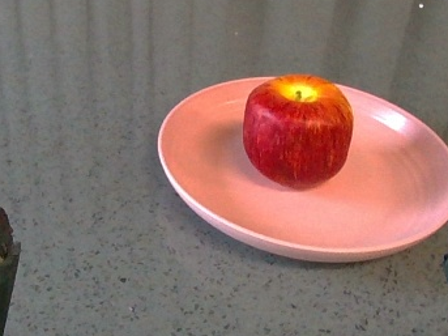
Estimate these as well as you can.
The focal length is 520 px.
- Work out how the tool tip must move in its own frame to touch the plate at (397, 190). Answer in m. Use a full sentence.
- Using the gripper's own axes, the move from the fingertips to the plate at (397, 190) is 0.135 m right, 0.146 m down and 0.186 m forward.
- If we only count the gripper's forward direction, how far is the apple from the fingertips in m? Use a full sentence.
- The along-axis distance from the fingertips to the apple works out to 0.180 m.
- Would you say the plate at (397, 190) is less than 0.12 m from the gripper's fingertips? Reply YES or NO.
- NO
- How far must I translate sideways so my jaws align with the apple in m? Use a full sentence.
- For the fingers to line up with the apple, the hand should shift 0.063 m right.
